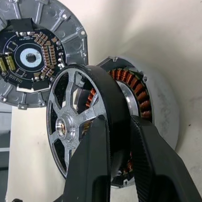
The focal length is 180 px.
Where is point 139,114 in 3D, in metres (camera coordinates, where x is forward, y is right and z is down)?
(0.116, 0.025, 0.009)

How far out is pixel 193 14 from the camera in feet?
0.39

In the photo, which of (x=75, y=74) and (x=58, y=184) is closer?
(x=75, y=74)

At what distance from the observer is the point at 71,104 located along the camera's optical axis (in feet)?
0.42

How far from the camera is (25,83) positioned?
145 mm

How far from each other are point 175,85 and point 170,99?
1.5 cm

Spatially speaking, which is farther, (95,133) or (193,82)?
(193,82)

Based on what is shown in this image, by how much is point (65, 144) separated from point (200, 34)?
0.11 meters

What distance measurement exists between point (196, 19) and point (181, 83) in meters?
0.04

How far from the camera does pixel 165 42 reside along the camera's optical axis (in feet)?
0.44

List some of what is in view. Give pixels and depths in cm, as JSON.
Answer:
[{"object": "lid", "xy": [22, 51], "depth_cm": 13.6}]

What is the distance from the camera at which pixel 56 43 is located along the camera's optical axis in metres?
0.14

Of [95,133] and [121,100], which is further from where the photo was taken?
[121,100]

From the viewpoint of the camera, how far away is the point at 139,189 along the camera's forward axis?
74mm

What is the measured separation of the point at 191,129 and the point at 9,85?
5.43 inches

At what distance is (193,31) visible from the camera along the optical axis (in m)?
0.12

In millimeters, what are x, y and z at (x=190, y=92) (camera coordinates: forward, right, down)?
(116, 58, -5)

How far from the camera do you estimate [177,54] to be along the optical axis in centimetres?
12.6
